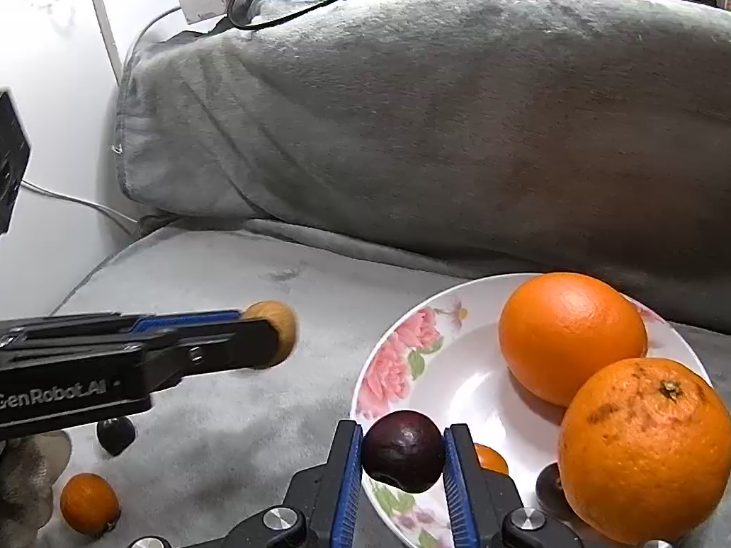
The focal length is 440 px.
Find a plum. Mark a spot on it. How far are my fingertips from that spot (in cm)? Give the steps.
Where the fingertips would meet: pixel (402, 445), depth ≈ 12.9 cm
Plum: pixel (402, 450), depth ≈ 10.9 cm
Forward = object depth − fingertip depth = 10.9 − 12.9 = -2.0 cm
Right of the fingertips ≈ 0.0 cm
Down from the fingertips ≈ -0.4 cm
Straight-line distance = √(forward² + right² + down²) = √((-2.0)² + 0.0² + (-0.4)²) = 2.0 cm
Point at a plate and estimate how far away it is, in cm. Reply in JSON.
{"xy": [388, 367], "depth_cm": 22.2}
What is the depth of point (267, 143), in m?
0.312
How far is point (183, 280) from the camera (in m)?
0.361
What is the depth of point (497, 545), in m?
0.072
